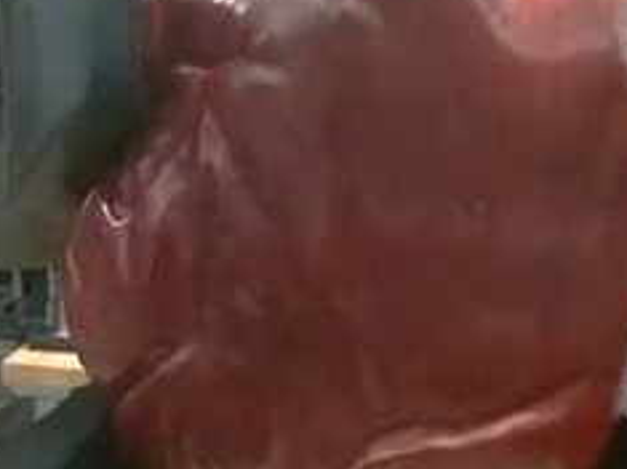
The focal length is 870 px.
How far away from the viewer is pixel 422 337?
0.083m

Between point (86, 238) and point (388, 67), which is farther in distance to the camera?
point (86, 238)

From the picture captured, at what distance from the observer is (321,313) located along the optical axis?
81 mm

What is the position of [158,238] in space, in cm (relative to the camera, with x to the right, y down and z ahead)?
(-1.6, 0.0, 8.6)

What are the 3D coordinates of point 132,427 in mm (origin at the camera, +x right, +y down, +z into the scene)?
(-20, 21, 94)

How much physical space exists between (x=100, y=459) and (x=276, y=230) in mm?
32

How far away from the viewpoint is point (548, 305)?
8.4 centimetres

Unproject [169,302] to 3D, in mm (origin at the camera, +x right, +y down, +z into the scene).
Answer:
(-15, 7, 87)

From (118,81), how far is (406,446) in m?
0.048

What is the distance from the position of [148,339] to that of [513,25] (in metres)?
0.047

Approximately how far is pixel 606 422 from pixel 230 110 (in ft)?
0.165

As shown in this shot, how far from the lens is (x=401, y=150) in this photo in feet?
0.256

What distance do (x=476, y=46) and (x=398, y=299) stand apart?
24mm

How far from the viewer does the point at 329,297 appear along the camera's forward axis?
0.081 m

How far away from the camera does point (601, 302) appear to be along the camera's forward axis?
8.6cm

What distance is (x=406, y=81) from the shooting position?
3.02 inches

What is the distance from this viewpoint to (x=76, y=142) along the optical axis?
0.094 meters

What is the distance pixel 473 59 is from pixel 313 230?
0.021 metres

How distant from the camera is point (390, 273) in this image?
0.264ft
